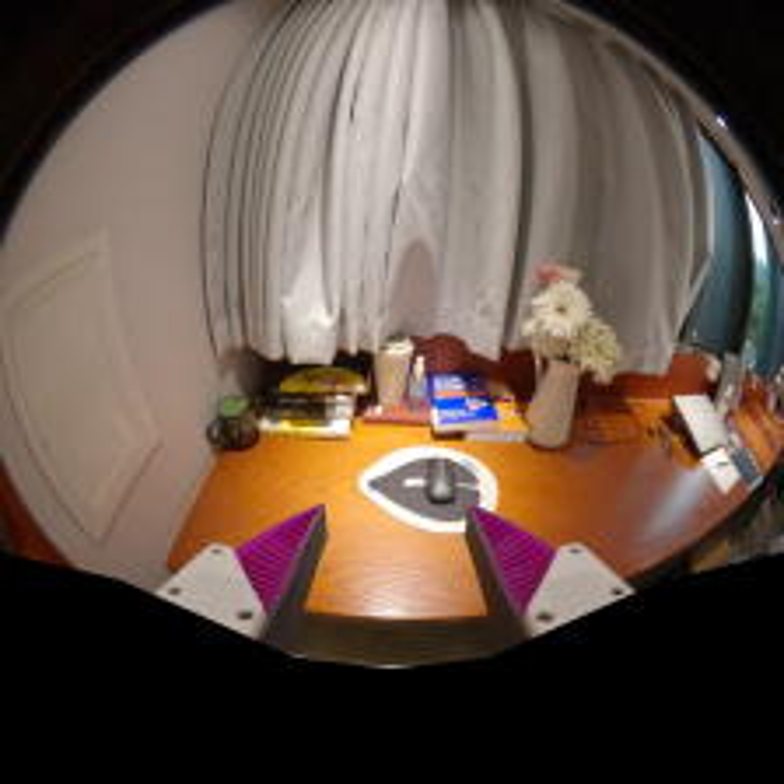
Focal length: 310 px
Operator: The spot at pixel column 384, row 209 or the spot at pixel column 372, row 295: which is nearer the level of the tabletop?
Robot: It's the spot at pixel column 372, row 295.
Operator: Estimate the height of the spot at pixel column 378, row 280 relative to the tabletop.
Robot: It's 0.336 m up.
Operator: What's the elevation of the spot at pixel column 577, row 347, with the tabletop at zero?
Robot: It's 0.268 m up.
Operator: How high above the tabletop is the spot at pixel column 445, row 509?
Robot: It's 0.000 m up.
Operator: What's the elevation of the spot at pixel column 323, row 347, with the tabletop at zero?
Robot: It's 0.225 m up.
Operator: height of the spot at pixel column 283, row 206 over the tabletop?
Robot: It's 0.485 m up.
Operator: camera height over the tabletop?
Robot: The camera is at 0.463 m.
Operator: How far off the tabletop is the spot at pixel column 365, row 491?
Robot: Its height is 0.000 m.
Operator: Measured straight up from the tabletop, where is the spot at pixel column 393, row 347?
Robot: It's 0.180 m up.
